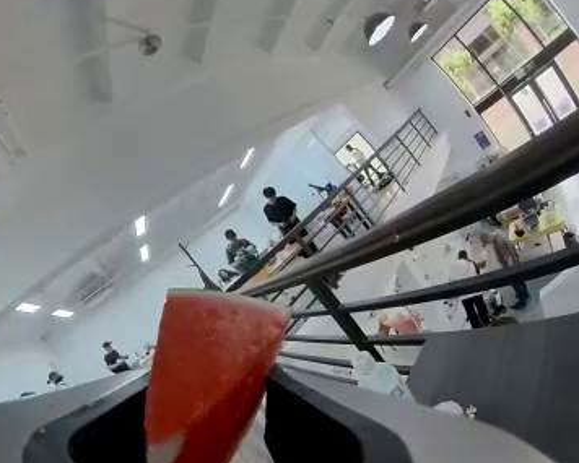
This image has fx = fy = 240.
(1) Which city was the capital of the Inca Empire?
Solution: Cusco was the capital of the Inca Empire.
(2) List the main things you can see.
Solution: Watermelon piece, gripper fingers, dark railing, people, ceiling lights, windows
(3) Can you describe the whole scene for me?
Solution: The view is tilted and looks across a large white room with dark railings, ceiling lights and tall windows at the upper right. Several people are standing around on an upper level and on a lower floor. Close to the camera, dark gripper fingers hold a wedge of watermelon.
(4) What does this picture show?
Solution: A gripper holds a red piece of watermelon in front of a dark railing, with people in a bright, white-walled indoor space behind it.
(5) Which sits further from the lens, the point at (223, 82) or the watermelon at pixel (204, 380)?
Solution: The point at (223, 82)
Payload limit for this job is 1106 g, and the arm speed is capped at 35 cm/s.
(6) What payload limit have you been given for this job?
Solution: 1106 g
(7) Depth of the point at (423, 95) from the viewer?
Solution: 5.92m
